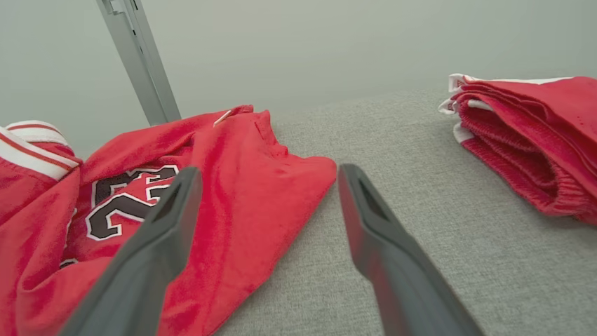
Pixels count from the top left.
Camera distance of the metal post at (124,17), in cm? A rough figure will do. 58cm
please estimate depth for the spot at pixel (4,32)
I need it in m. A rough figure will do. 0.56m
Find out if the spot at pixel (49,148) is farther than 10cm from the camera Yes
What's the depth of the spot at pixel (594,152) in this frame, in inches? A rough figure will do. 8in
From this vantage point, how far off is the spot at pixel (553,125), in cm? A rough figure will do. 22cm
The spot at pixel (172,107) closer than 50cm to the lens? No
